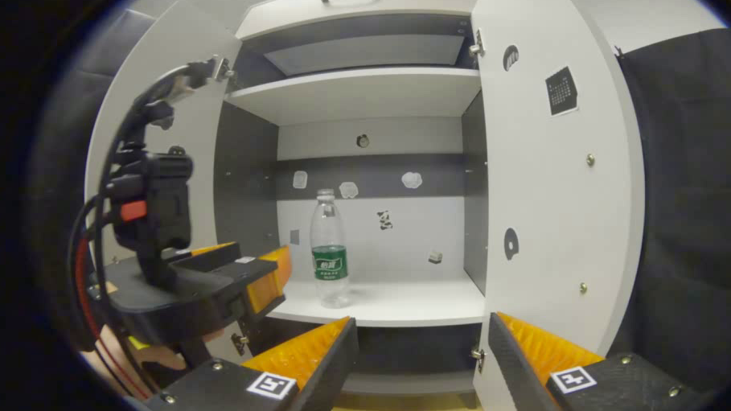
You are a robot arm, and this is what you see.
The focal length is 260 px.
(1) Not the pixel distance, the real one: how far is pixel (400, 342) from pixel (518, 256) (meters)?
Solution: My estimate is 0.449 m.
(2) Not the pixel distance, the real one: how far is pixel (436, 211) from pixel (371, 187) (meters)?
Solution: My estimate is 0.165 m.
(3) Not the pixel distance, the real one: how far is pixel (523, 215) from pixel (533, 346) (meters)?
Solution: My estimate is 0.182 m.
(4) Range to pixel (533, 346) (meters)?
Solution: Somewhere near 0.083 m.
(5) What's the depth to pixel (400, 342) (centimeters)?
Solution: Looks like 54.4 cm.
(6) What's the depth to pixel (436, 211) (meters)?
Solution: 0.572 m or so.
